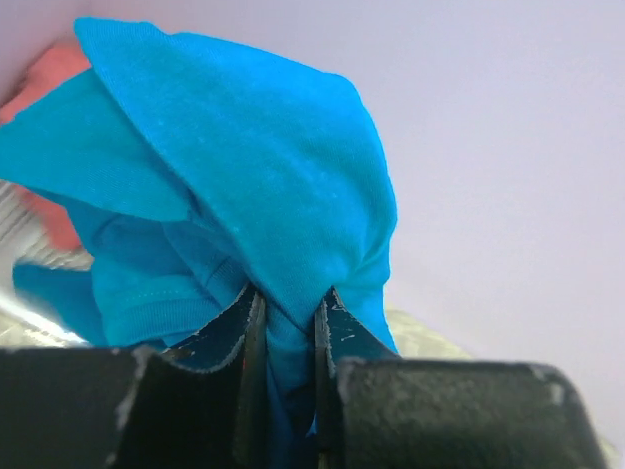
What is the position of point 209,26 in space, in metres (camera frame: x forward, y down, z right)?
(0.346, -0.185, -0.092)

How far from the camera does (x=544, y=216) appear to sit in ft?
1.21

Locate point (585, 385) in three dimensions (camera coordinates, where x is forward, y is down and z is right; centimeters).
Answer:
(61.9, 24.2, 43.8)

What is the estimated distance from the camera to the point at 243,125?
120 millimetres

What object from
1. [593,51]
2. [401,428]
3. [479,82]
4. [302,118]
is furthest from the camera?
[479,82]

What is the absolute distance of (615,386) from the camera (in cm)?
58.4

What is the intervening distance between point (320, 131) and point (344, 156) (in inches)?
0.43

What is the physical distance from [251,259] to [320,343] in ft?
0.12

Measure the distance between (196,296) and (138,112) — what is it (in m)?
0.06

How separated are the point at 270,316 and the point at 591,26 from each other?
0.875ft

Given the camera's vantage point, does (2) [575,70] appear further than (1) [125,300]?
Yes

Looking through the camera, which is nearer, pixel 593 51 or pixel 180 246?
pixel 180 246

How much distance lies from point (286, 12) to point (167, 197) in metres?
0.25

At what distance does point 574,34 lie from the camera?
240 mm

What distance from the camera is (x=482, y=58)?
0.27 metres

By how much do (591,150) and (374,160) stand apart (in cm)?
25.8

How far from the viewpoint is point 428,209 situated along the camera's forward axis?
0.43m

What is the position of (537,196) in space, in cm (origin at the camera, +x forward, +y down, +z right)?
(35.3, -3.5, 20.5)

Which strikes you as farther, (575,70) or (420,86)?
(420,86)

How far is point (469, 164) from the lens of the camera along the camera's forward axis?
354 mm

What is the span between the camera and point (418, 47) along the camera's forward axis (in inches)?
11.24

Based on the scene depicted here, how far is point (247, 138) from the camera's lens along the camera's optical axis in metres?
0.12

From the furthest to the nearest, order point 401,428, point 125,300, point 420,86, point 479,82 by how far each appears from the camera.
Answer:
1. point 420,86
2. point 479,82
3. point 125,300
4. point 401,428
